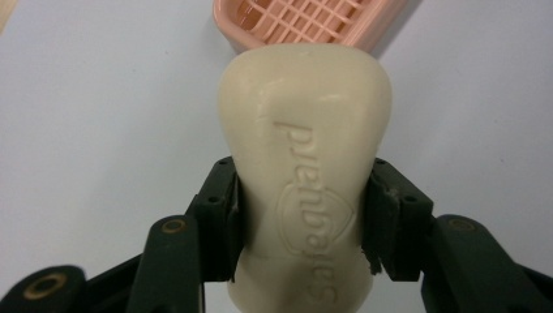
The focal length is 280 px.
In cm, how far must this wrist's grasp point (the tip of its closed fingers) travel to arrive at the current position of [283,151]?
4.3

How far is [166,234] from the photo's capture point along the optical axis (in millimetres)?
65

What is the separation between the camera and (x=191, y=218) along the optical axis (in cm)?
7.1

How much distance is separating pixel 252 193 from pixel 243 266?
1.02 inches

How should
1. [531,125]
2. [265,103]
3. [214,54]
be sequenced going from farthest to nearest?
[214,54]
[531,125]
[265,103]

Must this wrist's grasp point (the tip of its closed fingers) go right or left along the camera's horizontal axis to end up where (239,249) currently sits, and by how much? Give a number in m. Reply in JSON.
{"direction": "left", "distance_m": 0.021}

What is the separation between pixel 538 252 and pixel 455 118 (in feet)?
0.27

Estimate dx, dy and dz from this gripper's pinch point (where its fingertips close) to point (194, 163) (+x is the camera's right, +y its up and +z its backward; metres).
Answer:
(-0.065, 0.003, -0.080)

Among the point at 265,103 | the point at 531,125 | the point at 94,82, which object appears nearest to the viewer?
the point at 265,103

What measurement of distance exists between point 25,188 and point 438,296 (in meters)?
0.29

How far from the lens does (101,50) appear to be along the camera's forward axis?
221 mm

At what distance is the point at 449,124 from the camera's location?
16.3 cm

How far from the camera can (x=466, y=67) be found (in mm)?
163

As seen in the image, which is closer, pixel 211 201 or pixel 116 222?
pixel 211 201

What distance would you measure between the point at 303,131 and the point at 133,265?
5.1 centimetres

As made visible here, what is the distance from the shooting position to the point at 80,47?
22.6 centimetres

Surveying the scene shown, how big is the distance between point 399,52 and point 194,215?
15.9 centimetres

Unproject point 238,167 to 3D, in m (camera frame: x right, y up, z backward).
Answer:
(-0.011, -0.003, -0.081)

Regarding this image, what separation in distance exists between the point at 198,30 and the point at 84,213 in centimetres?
16.1

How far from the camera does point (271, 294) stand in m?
0.08

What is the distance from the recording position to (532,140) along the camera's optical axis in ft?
0.50

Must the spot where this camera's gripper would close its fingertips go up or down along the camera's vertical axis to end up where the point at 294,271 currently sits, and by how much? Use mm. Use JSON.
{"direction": "down", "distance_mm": 25}

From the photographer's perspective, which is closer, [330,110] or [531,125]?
[330,110]

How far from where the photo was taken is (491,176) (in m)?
0.16

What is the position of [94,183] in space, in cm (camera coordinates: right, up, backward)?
(-13.7, -2.0, -21.2)

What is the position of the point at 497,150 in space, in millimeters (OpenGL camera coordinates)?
(123, 3, -157)

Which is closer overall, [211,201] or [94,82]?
[211,201]
